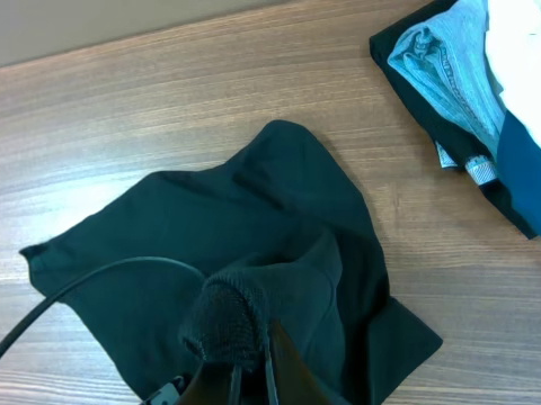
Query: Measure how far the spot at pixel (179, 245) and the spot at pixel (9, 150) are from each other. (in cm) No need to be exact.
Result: Best guess: 35 cm.
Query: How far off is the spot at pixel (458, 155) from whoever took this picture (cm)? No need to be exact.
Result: 39 cm, roughly.
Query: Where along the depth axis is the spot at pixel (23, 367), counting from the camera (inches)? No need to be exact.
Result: The camera is 19 in from the spot at pixel (23, 367).
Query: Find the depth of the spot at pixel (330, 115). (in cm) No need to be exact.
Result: Somewhere near 47 cm.
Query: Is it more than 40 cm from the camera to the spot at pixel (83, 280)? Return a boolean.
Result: true
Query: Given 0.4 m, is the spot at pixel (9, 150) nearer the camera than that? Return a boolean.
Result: false
